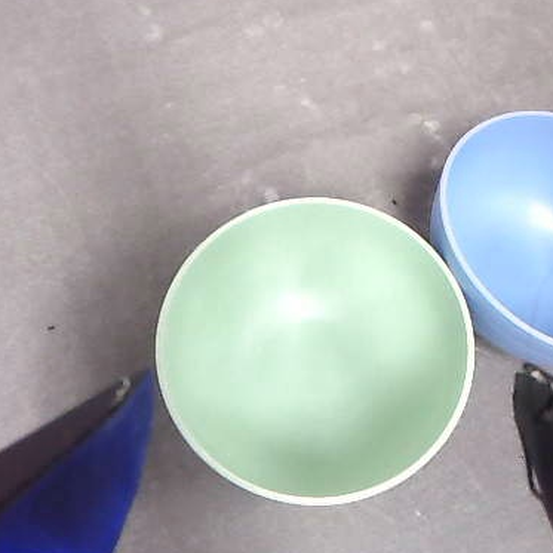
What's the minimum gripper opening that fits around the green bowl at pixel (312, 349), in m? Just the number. 0.150
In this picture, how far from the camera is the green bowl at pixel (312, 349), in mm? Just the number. 399
